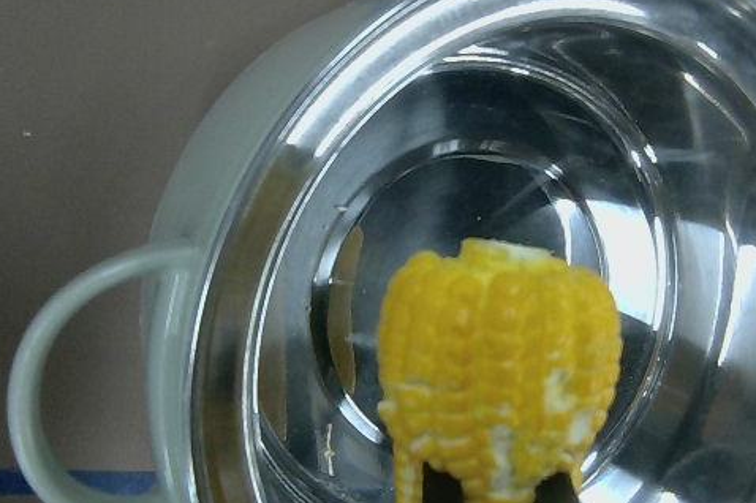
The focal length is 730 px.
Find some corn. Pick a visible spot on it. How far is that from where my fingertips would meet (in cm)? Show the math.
Where the fingertips would meet: pixel (491, 499), depth ≈ 16.0 cm
Corn: pixel (498, 336), depth ≈ 14.5 cm
Forward = object depth - fingertip depth = 14.5 - 16.0 = -1.5 cm
Right of the fingertips ≈ 0.0 cm
Down from the fingertips ≈ -3.8 cm
Distance = √(forward² + right² + down²) = √((-1.5)² + 0.0² + (-3.8)²) = 4.1 cm
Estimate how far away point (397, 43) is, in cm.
18.3
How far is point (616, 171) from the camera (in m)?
0.309
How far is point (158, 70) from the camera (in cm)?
28.0
